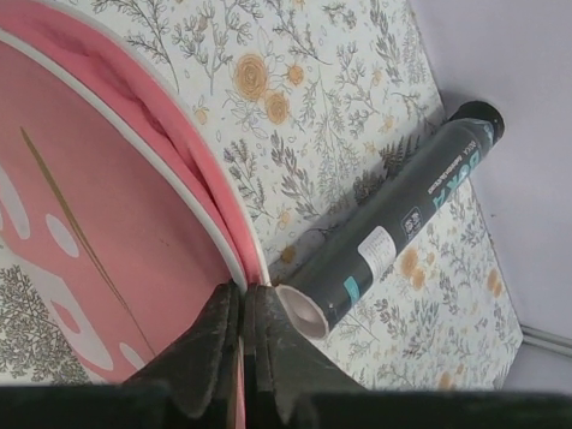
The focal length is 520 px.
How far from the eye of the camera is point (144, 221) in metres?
0.149

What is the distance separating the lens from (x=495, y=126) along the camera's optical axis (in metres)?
0.672

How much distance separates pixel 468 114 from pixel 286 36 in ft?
1.012

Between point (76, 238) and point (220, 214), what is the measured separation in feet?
0.228

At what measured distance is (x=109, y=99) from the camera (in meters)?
0.127

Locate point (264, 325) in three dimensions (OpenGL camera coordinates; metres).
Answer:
(-0.004, -0.022, -0.104)

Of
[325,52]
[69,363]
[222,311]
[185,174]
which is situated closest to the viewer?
[222,311]

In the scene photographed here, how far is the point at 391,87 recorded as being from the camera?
606 mm

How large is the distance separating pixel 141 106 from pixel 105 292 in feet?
0.274

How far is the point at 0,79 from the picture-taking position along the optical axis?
0.482ft

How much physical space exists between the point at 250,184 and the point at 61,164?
31.7 cm

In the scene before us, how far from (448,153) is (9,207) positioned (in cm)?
52.1

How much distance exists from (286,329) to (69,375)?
1.051 feet

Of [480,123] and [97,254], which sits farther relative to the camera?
[480,123]

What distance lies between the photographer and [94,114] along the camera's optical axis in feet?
0.434

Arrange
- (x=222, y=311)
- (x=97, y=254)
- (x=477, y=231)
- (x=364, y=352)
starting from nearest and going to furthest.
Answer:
(x=222, y=311) < (x=97, y=254) < (x=364, y=352) < (x=477, y=231)

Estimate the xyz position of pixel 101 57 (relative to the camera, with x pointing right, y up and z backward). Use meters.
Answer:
(-0.047, 0.040, -0.130)

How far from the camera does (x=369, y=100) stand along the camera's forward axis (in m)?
0.579

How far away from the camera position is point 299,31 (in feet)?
1.593

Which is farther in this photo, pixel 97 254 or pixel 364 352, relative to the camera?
pixel 364 352

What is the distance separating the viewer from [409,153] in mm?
652

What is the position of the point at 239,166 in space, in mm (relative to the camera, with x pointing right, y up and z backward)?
(-42, 42, -456)

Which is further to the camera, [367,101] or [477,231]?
[477,231]
